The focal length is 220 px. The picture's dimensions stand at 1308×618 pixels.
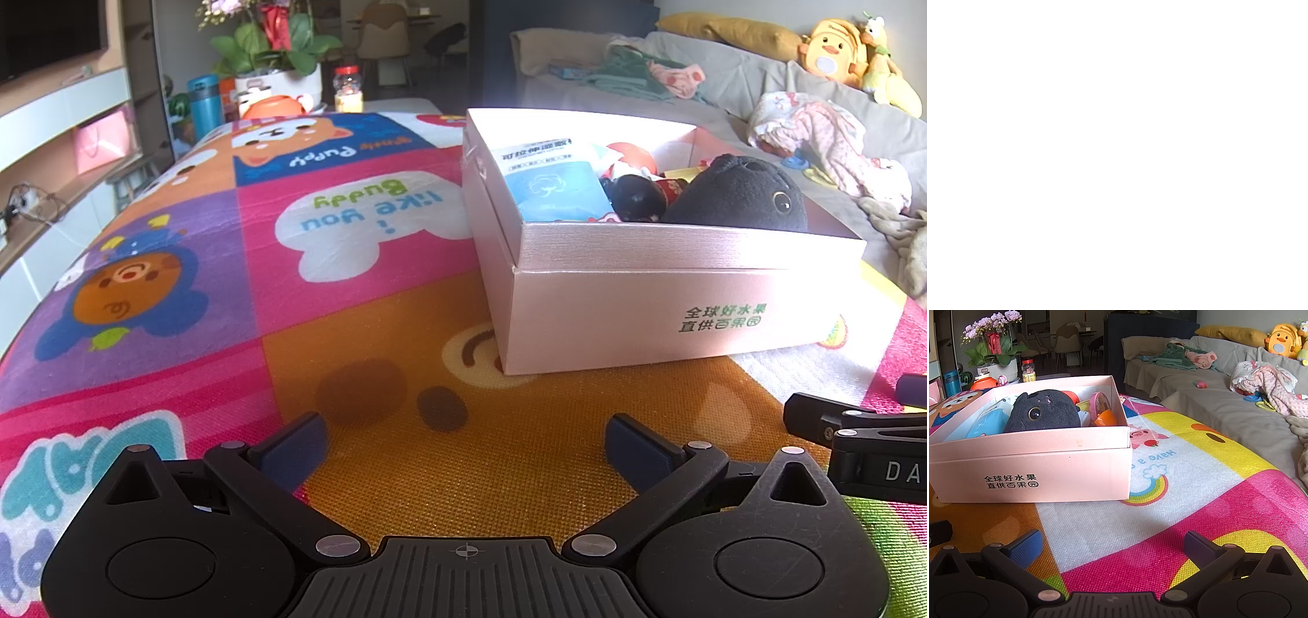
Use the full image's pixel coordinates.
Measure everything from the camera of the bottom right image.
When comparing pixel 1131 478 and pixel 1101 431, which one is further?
pixel 1131 478

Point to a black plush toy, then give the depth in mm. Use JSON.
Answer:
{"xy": [1043, 413], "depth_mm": 152}

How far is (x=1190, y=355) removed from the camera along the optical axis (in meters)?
1.373

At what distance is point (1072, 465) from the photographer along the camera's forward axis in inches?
6.28

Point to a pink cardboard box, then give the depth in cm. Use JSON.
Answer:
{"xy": [1040, 471], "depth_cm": 16.0}

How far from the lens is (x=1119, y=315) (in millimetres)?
1757

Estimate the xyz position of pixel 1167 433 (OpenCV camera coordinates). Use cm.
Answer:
(6.7, -4.2, 28.8)

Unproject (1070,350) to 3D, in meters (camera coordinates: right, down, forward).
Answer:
(-0.820, -2.016, 3.382)

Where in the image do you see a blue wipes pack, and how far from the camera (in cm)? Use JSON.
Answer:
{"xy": [986, 422], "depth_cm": 21.2}

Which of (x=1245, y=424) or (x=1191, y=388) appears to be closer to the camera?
(x=1245, y=424)

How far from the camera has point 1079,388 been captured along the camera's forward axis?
0.301 m

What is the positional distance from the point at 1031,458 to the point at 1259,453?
0.542 metres

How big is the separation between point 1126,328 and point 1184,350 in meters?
0.690

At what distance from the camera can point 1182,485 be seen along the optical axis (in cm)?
19.8

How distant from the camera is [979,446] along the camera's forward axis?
14.3 cm

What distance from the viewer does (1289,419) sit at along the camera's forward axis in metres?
0.593

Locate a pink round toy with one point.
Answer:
[1100,404]

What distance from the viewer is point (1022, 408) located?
0.153 metres

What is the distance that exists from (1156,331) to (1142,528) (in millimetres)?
2219

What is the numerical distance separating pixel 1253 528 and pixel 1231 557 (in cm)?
10.3

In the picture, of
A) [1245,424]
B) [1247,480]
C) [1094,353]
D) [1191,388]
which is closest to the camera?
[1247,480]

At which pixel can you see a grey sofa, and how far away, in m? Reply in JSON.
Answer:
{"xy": [1211, 401], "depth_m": 0.759}
